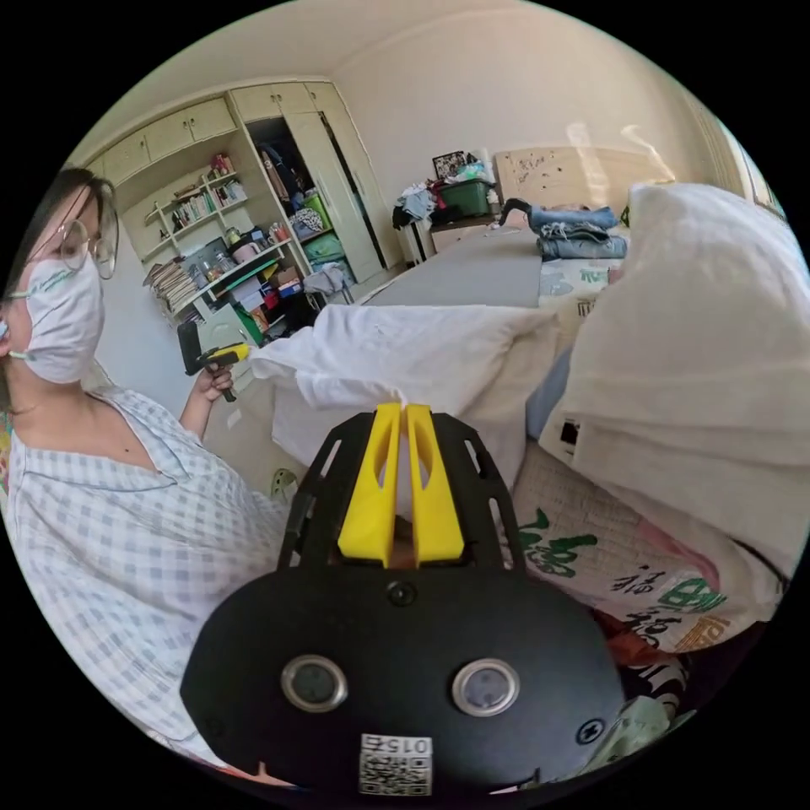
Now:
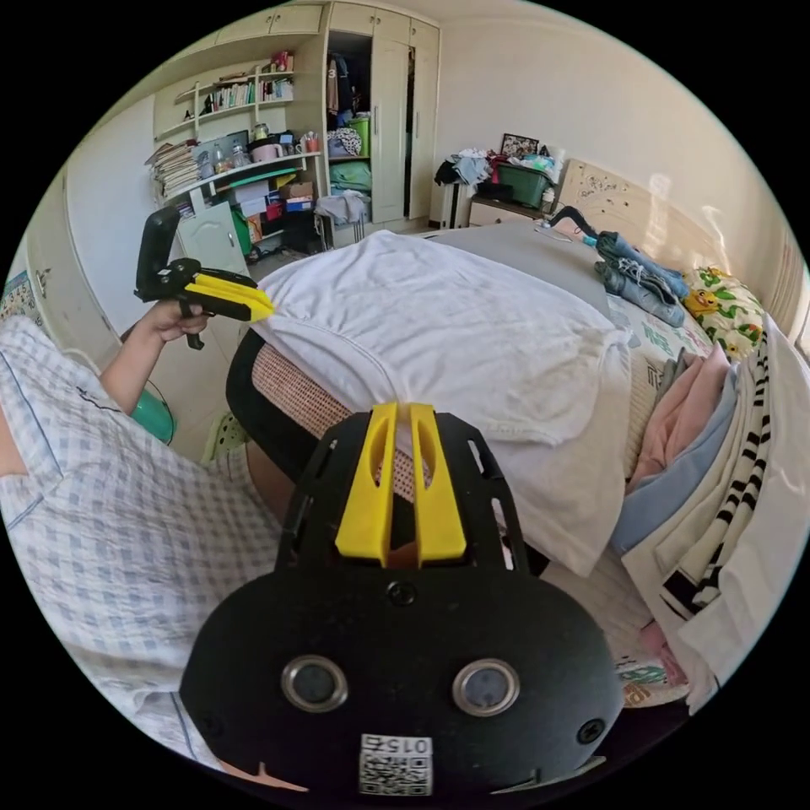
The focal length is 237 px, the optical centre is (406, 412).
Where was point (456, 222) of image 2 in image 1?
[426, 255]
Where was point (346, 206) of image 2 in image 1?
[328, 278]
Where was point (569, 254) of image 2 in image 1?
[512, 244]
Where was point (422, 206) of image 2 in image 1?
[394, 253]
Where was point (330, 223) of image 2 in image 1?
[322, 296]
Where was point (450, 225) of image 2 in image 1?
[422, 260]
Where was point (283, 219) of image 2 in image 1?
[281, 305]
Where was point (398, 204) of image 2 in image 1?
[373, 259]
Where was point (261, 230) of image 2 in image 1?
[266, 320]
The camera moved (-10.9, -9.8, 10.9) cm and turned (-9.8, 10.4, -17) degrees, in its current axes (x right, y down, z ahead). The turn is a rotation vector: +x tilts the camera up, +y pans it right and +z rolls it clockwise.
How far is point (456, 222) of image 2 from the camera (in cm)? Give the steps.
Match in image 1: (426, 255)
Lens distortion: too large to triangulate
Estimated depth: about 179.0 cm
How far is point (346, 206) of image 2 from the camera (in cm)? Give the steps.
Match in image 1: (328, 278)
Lens distortion: too large to triangulate
Estimated depth: about 119.0 cm
